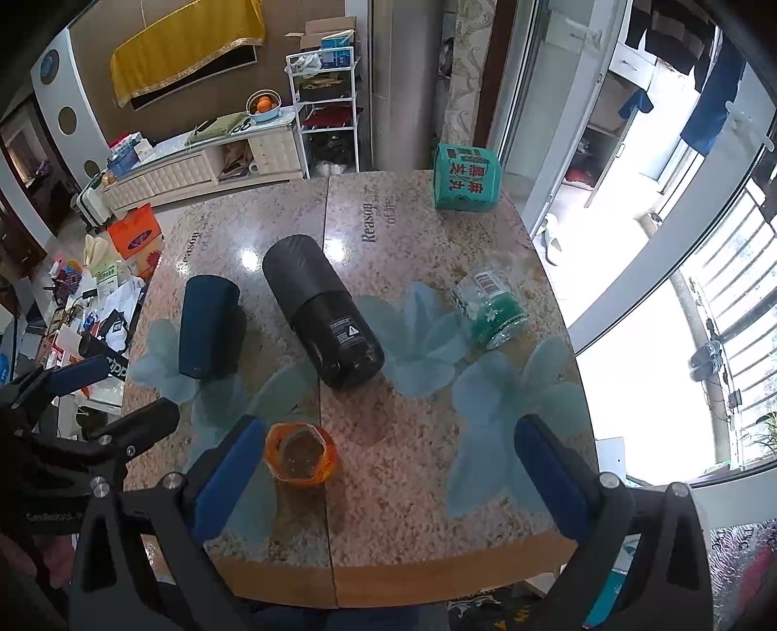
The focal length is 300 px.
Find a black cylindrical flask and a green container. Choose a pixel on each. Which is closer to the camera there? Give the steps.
Black cylindrical flask: pixel (319, 309), depth ≈ 28.4 cm
Green container: pixel (467, 174), depth ≈ 37.2 cm
Compare the depths: 28.4 < 37.2
Answer: black cylindrical flask
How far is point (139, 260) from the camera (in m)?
0.67
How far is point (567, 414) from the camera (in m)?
0.31
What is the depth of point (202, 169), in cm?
140.3
